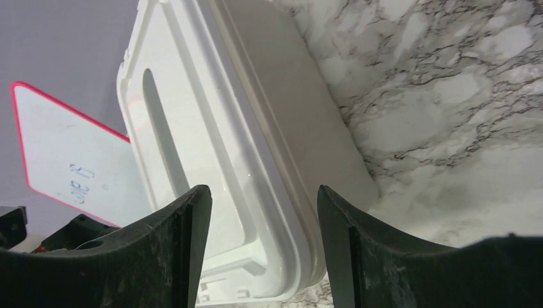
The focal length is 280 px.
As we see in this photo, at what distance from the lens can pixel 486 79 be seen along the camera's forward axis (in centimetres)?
21.2

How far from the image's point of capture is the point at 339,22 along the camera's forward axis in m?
0.293

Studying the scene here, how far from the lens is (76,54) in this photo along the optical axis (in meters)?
0.521

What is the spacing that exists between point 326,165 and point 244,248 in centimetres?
8.9

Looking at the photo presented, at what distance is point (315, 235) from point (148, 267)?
115 millimetres

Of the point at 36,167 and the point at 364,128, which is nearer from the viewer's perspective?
the point at 364,128

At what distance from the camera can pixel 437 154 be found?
242 mm

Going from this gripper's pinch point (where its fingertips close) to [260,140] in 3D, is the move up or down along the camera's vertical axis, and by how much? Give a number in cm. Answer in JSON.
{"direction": "up", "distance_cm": 2.8}

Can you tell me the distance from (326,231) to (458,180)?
6.88 inches

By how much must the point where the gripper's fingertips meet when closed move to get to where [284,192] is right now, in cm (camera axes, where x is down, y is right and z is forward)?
(0.4, 1.2, 2.1)

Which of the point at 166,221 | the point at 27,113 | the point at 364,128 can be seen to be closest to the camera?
the point at 166,221

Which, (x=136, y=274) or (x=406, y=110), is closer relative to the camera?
(x=136, y=274)

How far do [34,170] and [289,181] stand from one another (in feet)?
2.191

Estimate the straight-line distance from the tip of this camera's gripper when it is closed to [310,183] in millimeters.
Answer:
50

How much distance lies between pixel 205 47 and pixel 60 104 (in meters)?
0.344

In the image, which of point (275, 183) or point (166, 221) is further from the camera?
point (275, 183)

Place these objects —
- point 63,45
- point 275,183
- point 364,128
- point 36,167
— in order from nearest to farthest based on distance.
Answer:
point 275,183, point 364,128, point 63,45, point 36,167

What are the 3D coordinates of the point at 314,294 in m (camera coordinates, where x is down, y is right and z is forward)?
(0.183, 0.055, 0.366)

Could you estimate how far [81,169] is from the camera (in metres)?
0.539

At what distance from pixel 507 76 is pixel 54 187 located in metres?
0.814

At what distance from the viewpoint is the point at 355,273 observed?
3.15 inches

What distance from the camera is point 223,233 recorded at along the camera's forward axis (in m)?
0.204

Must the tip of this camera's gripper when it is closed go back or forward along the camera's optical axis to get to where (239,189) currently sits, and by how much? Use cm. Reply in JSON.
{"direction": "forward", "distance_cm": 3.3}

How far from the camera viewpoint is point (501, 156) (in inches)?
8.32

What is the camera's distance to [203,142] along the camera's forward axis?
208 mm

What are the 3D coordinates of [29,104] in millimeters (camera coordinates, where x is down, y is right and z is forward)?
(-77, -371, 418)

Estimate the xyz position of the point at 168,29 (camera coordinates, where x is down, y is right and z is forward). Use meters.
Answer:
(-0.102, -0.084, 0.223)
